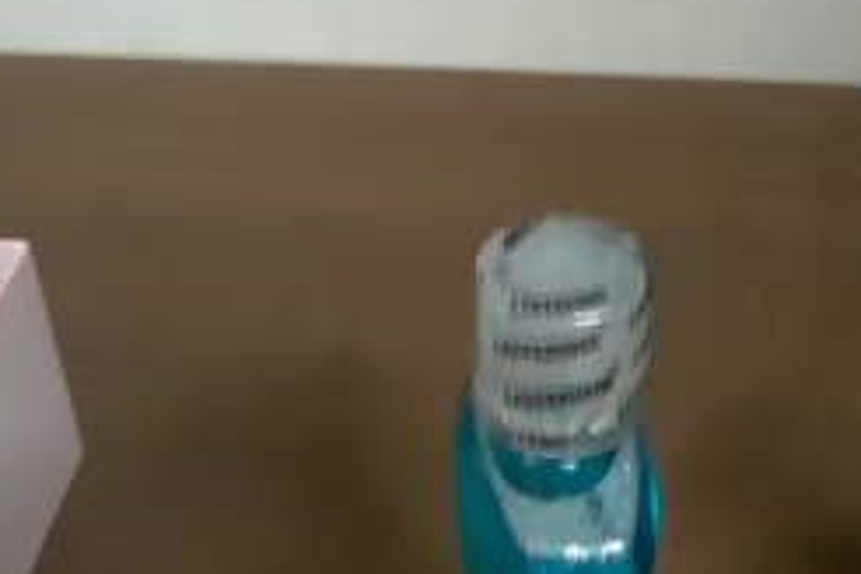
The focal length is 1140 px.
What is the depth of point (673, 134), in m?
0.576
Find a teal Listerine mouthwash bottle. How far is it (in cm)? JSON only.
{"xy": [558, 456], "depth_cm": 20.4}
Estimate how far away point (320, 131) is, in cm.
58.9
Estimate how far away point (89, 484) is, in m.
0.394
